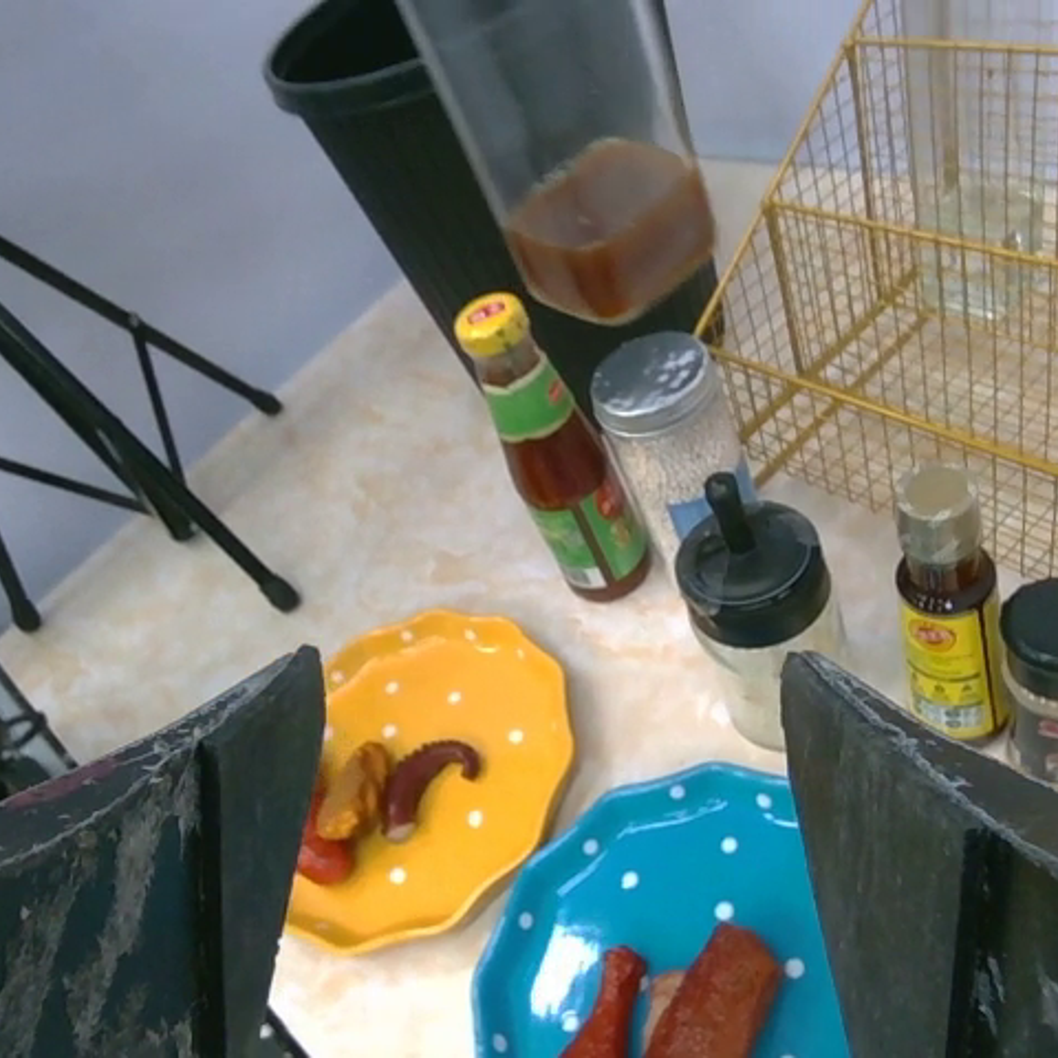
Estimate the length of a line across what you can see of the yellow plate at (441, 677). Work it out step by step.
Real size: about 17.9 cm
Edges: (414, 938), (465, 615)
Apparent size = sqrt((465 - 414)^2 + (938 - 615)^2) = 327 px
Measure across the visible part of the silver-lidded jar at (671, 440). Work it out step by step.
Real size: about 5.8 cm
Edges: (617, 467), (730, 413)
Apparent size = sqrt((730 - 617)^2 + (467 - 413)^2) = 125 px
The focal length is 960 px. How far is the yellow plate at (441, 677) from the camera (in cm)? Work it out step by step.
Distance = focal length * real size / apparent size = 960 * 17.9 / 327 = 52.6 cm
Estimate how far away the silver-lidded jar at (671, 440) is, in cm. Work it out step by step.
Distance = focal length * real size / apparent size = 960 * 5.8 / 125 = 44.5 cm
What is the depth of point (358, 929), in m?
0.458
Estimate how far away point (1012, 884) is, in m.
0.072
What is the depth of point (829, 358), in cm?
57.0
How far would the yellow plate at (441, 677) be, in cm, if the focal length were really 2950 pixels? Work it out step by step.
Distance = focal length * real size / apparent size = 2950 * 17.9 / 327 = 161.5 cm
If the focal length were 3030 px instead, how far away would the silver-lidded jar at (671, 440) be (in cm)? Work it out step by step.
Distance = focal length * real size / apparent size = 3030 * 5.8 / 125 = 140.6 cm
